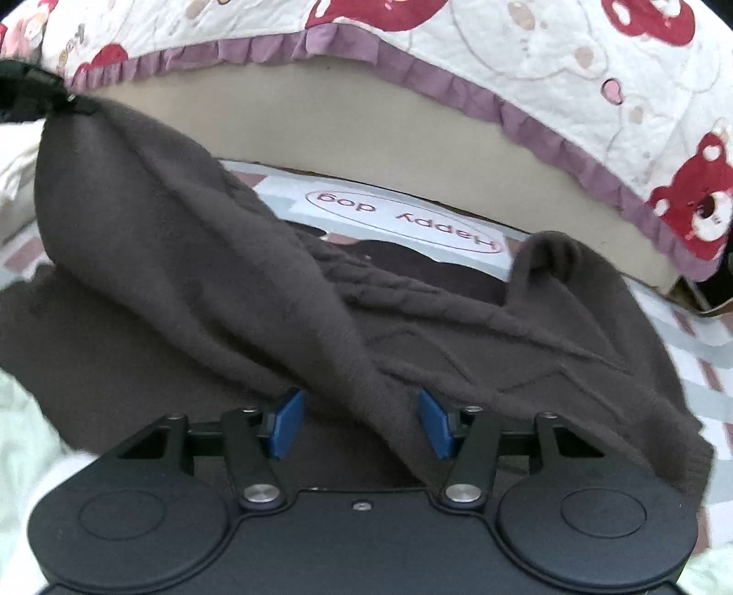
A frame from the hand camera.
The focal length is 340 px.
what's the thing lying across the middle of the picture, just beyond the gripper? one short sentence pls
It's a dark grey piece of cloth, possibly a garment.

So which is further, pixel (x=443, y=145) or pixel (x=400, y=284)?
pixel (x=443, y=145)

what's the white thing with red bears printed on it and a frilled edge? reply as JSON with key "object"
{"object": "quilted fabric cover"}

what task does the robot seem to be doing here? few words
Spreading out or folding fabric

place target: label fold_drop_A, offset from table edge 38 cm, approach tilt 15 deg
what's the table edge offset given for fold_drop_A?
38 cm

